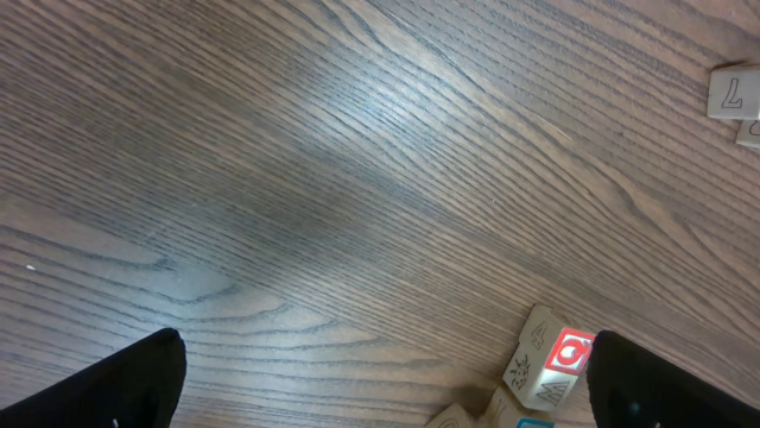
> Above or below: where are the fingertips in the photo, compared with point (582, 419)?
above
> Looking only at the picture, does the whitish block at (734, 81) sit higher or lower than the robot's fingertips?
higher
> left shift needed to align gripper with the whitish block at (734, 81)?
nope
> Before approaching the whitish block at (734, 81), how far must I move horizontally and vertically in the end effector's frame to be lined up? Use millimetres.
right 211mm, up 43mm
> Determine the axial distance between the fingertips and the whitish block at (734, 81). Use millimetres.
170mm
